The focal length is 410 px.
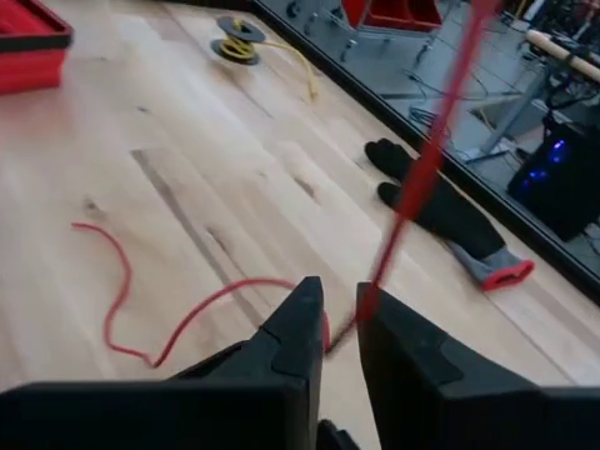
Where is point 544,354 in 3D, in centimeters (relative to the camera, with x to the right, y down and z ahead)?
(21.2, 11.2, 34.6)

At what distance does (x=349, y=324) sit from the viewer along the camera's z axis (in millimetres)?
295

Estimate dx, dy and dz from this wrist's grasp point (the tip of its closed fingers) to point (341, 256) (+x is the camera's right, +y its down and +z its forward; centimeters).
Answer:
(2.4, 0.8, 23.4)

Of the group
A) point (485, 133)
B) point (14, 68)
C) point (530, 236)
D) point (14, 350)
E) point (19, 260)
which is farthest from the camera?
point (485, 133)

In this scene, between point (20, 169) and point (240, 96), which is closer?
point (20, 169)

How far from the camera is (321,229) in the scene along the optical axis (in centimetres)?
35.9

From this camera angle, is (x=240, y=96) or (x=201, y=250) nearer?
(x=201, y=250)

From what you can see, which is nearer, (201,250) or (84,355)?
(84,355)

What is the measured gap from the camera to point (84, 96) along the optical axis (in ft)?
1.225

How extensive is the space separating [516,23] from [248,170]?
6143 millimetres

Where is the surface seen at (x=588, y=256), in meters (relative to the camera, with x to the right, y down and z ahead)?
(1.540, 0.170, 2.134)

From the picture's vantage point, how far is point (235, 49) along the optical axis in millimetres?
545

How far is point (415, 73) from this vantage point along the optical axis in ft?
11.398

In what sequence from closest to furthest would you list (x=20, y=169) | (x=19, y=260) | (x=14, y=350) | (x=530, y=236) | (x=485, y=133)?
(x=14, y=350), (x=19, y=260), (x=20, y=169), (x=530, y=236), (x=485, y=133)

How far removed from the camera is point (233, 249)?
306 millimetres

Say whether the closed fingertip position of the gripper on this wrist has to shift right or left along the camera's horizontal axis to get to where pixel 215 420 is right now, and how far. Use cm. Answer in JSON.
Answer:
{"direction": "left", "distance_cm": 1.9}

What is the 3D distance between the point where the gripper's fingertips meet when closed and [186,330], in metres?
0.166

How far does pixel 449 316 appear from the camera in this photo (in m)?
0.337

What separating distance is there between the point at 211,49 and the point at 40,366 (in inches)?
18.02

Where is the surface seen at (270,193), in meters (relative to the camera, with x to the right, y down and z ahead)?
(-0.027, -0.029, 0.370)

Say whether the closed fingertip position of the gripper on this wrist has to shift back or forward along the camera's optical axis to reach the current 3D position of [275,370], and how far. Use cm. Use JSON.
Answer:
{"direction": "back", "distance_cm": 4.9}

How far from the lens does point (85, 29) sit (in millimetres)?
462

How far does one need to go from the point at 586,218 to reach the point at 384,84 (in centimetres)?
159.8

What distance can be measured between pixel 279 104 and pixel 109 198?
0.872 feet

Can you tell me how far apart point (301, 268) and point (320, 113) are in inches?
10.74

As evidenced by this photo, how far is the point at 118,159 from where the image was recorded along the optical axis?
332 millimetres

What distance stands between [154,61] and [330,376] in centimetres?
39.9
